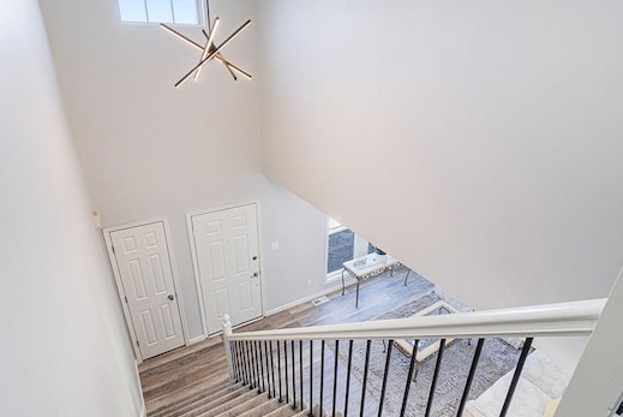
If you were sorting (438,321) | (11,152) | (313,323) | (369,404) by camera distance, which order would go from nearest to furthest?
(438,321) → (11,152) → (369,404) → (313,323)

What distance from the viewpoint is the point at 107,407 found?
76.4 inches

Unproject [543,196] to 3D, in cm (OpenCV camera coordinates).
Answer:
(118, -6, 181)

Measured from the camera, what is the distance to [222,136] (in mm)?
4251

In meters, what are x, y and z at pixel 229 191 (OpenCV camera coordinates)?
(-1.03, -0.20, 4.53)

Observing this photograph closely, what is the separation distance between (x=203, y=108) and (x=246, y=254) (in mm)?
2001

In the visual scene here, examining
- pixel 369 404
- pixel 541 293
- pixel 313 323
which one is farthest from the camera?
pixel 313 323

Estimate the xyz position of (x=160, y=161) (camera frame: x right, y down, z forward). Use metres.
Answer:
(-1.66, -0.51, 3.97)

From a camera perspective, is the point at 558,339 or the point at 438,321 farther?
the point at 558,339

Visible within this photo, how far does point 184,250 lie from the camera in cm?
448

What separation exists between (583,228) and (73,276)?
258cm

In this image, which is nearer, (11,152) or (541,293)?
(11,152)

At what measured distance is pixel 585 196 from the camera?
5.43ft

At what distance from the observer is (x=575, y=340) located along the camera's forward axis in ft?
6.09

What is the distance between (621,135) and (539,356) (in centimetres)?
322

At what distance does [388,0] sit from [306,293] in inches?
172

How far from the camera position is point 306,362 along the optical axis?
4.50 meters

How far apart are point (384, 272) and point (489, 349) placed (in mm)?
2003

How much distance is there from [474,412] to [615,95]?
2827 mm

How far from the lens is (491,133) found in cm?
198

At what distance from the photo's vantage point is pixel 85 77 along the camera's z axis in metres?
3.40

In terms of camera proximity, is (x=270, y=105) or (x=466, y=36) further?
(x=270, y=105)

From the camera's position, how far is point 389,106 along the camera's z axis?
8.45 feet
